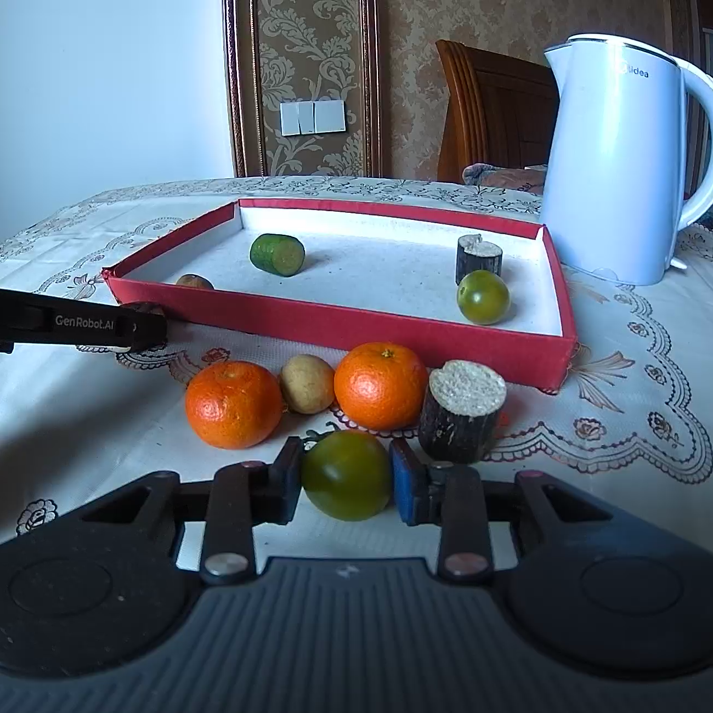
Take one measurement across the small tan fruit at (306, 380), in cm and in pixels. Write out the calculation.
True size ≈ 2.9 cm
Edge pixels: (306, 354), (308, 414)
Size in the image = √((308 − 306)² + (414 − 354)²) = 60 px
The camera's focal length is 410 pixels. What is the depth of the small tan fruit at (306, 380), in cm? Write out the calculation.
Depth = focal length × true size / size in the image = 410 × 2.9 / 60 = 19.8 cm
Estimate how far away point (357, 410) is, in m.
0.18
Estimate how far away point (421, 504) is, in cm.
9.6
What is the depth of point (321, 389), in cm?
18.8
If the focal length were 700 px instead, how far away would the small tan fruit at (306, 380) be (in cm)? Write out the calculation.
Depth = focal length × true size / size in the image = 700 × 2.9 / 60 = 33.8 cm
